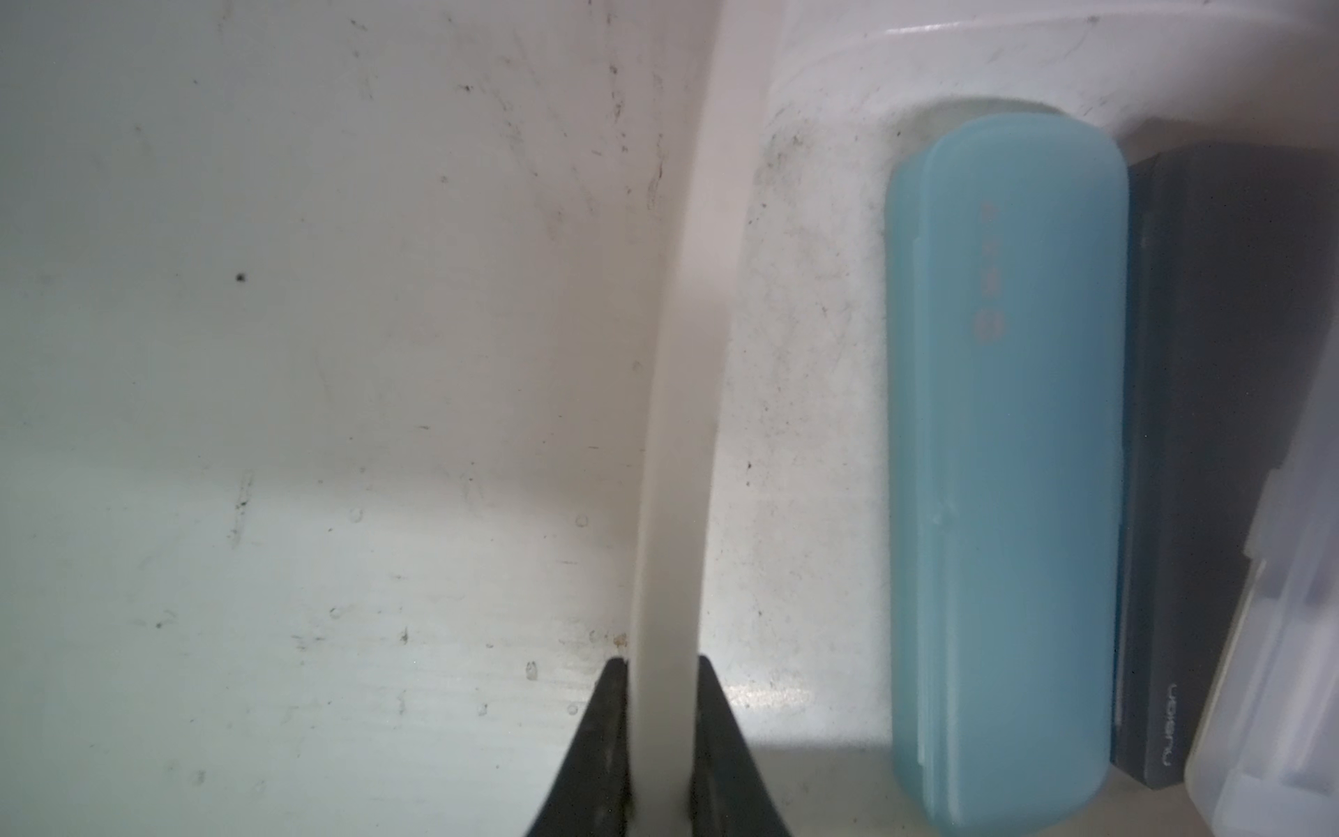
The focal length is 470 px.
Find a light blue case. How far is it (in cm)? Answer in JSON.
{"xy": [1006, 204], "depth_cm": 13.3}
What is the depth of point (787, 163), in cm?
14.0
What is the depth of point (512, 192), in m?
0.129
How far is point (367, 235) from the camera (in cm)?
12.3
